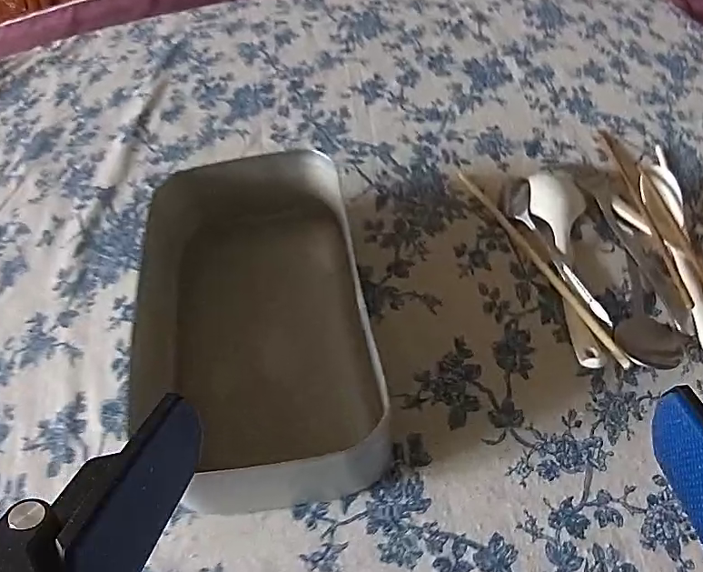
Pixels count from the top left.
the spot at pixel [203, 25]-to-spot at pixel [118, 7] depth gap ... 40.4 cm
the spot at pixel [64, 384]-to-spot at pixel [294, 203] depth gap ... 6.6 cm
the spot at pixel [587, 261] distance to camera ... 34.5 cm
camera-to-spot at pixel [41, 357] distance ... 33.1 cm
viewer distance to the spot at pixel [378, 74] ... 51.8 cm
